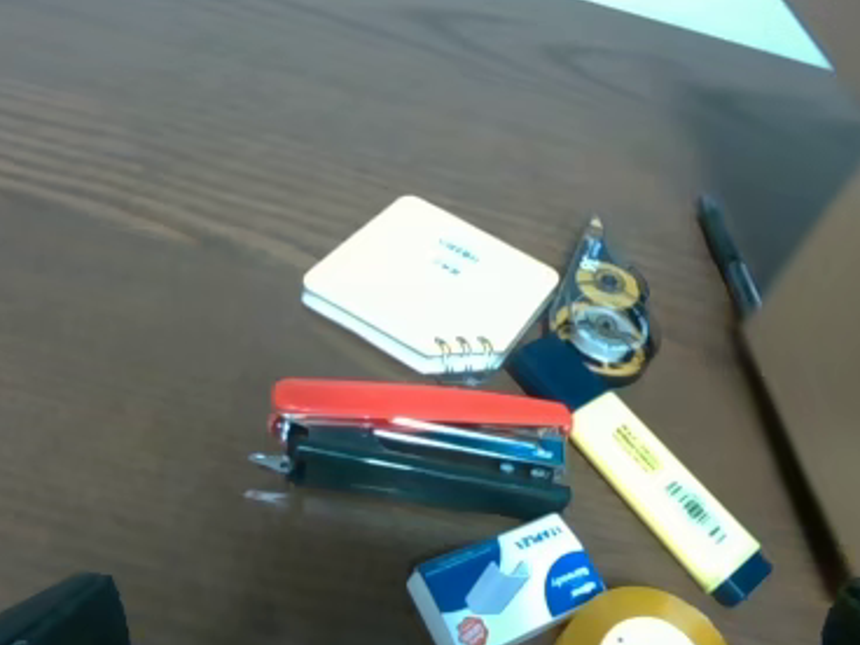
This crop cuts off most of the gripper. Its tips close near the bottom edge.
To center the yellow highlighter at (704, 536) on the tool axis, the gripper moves 7.9 centimeters right and 9.4 centimeters down.
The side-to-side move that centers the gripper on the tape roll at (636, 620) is 5.0 centimeters right.
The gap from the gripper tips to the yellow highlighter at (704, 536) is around 17.7 centimeters.
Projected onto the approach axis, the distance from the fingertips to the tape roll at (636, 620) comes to 9.3 centimeters.
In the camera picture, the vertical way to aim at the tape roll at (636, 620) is down.
